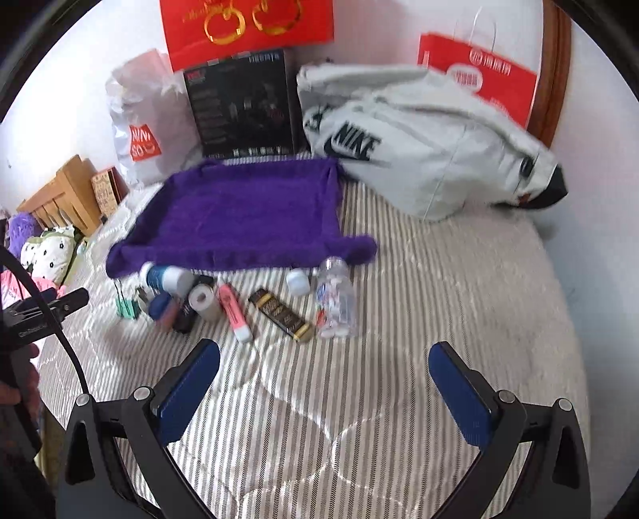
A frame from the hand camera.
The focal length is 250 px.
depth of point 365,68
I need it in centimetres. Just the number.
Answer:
27.4
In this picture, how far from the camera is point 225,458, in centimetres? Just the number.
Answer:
16.5
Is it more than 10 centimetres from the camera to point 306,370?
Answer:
yes
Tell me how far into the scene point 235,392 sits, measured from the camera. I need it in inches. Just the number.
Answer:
8.1
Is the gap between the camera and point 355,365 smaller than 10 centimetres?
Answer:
no
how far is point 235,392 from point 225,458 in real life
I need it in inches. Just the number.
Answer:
2.8
